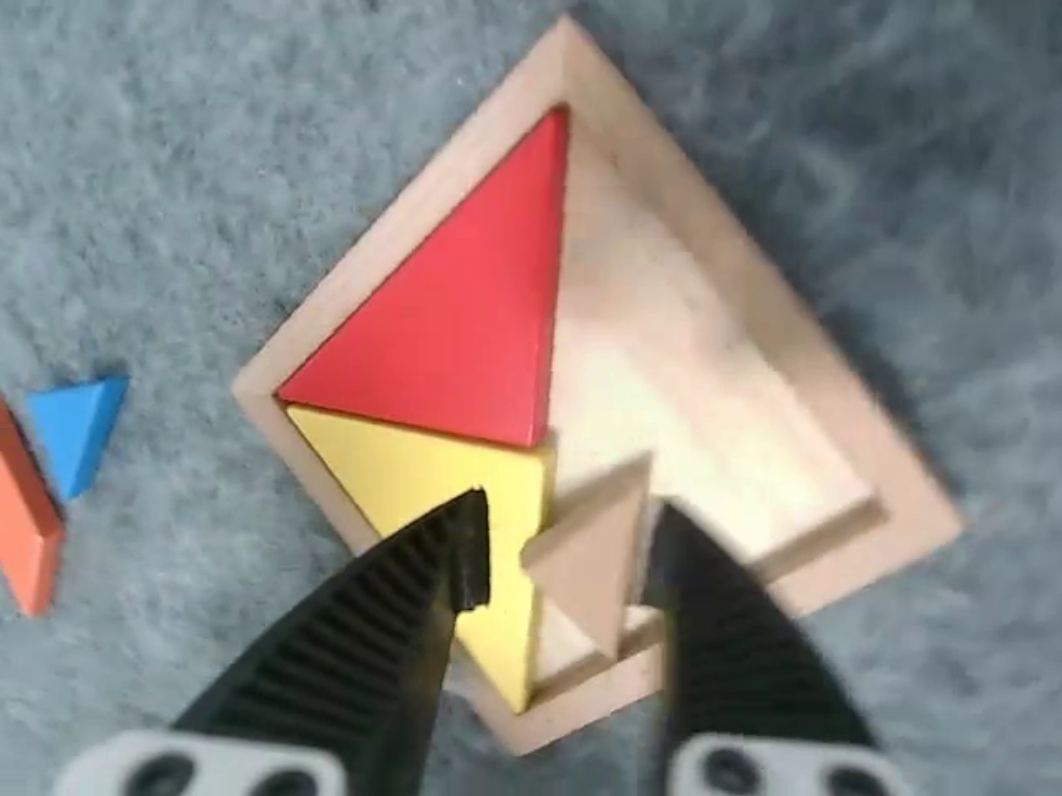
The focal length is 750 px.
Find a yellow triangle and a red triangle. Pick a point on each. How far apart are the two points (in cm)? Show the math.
Yellow triangle: pixel (395, 471), depth ≈ 18.9 cm
Red triangle: pixel (443, 352), depth ≈ 17.3 cm
Gap in the image plane ≈ 3.2 cm
Depth gap = 18.9 − 17.3 = 1.6 cm
Distance = √(gap in the image plane² + depth gap²) = √(3.2² + 1.6²) = 3.6 cm
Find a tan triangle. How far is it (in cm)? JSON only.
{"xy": [581, 559], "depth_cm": 17.4}
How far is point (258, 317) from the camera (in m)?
0.208
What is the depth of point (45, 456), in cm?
26.6
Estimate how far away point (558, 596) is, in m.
0.178
